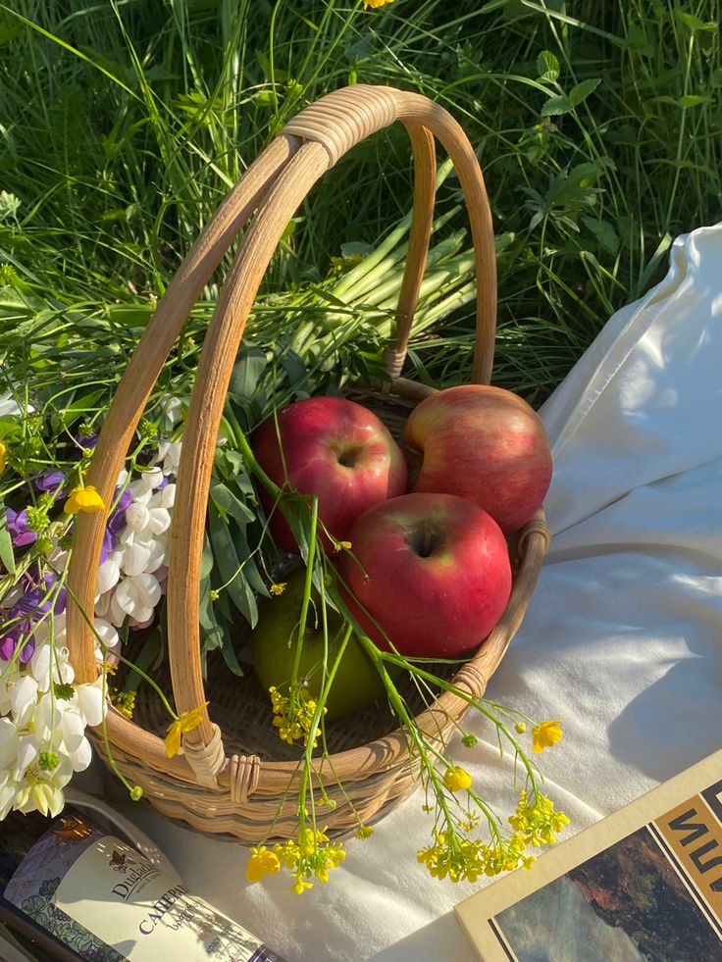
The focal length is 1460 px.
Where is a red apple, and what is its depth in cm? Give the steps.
Pixel: (427, 575)
Endpoints: (352, 547), (505, 602)
Size in the image = sqrt((505 - 352)**2 + (602 - 547)**2) = 163 px
Actual size ~ 7.7 cm
Depth = focal length * actual size / size in the image = 1460 * 7.7 / 163 = 69.0 cm
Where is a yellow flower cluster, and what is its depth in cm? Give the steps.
Pixel: (496, 852)
Endpoints: (430, 870), (565, 817)
Size in the image = sqrt((565 - 430)**2 + (870 - 817)**2) = 145 px
Actual size ~ 6.0 cm
Depth = focal length * actual size / size in the image = 1460 * 6.0 / 145 = 60.4 cm
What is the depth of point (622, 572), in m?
0.814
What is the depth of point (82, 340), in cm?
70.7
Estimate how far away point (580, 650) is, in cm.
78.4
